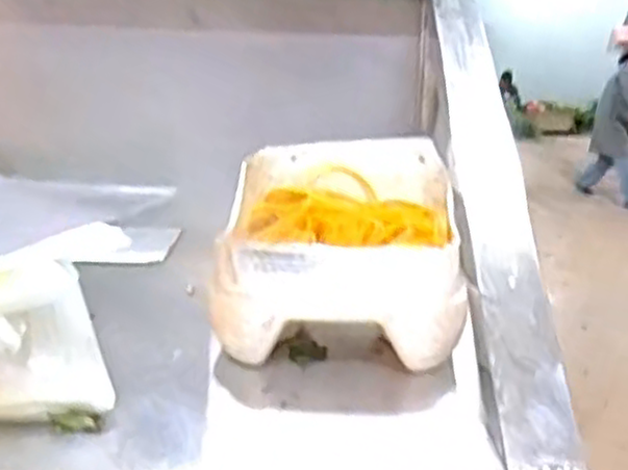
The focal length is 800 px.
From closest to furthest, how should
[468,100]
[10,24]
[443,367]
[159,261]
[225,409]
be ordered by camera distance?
[225,409] → [443,367] → [468,100] → [159,261] → [10,24]

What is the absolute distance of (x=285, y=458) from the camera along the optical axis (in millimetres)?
370

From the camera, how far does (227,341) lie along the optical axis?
0.454 m

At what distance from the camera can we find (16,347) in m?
0.387

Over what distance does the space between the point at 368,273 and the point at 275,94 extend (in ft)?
1.791

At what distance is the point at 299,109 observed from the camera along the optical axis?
965mm

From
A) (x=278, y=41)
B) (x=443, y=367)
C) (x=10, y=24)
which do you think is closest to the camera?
(x=443, y=367)

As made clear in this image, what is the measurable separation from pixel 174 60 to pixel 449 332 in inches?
21.45

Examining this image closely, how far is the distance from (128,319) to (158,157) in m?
0.407

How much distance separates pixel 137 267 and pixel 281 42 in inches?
14.34

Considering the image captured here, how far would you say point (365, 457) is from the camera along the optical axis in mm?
370

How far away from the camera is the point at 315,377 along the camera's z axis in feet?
1.515

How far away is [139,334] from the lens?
20.31 inches

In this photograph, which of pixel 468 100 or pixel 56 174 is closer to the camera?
pixel 468 100

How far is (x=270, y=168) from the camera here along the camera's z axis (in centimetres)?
58.9

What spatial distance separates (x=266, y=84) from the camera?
925 mm

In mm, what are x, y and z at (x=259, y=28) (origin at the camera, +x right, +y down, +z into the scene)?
(-59, -225, 880)

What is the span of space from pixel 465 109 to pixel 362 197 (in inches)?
3.80

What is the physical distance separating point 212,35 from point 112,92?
124 millimetres

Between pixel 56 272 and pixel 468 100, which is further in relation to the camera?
pixel 468 100

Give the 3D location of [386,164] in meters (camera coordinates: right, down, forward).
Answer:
(0.053, -0.051, 0.581)

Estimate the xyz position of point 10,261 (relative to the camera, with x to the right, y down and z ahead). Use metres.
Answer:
(-0.155, 0.014, 0.415)

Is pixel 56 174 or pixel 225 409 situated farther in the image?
pixel 56 174
